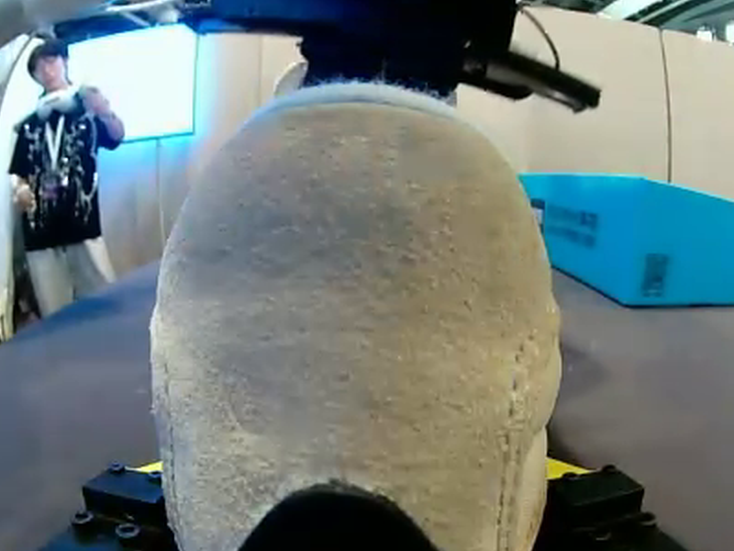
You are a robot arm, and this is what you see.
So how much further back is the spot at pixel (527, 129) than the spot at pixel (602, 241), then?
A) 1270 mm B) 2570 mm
A
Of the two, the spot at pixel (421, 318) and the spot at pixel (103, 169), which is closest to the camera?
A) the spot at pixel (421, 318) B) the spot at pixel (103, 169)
A
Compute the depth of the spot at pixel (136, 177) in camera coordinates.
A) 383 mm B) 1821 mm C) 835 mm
B
